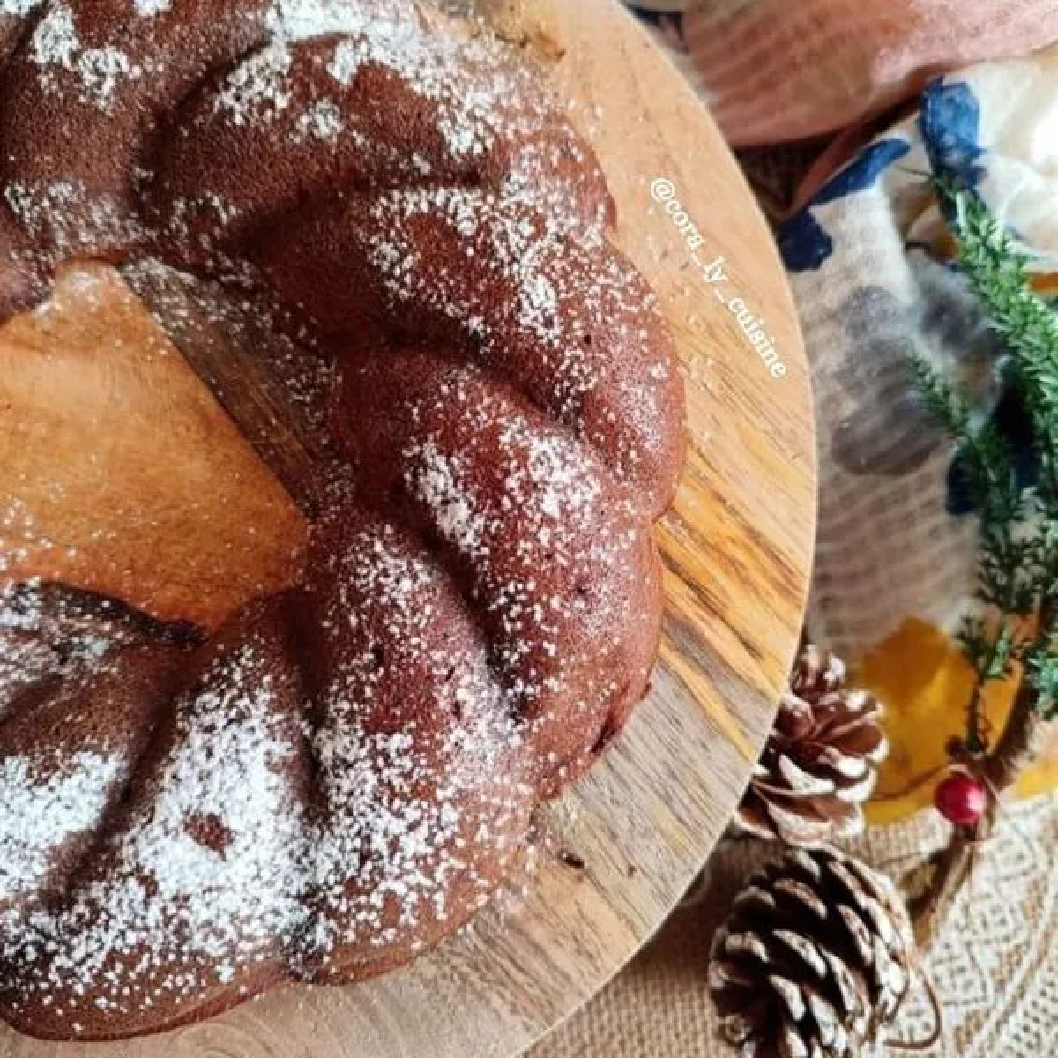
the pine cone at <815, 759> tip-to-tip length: 4.3cm.
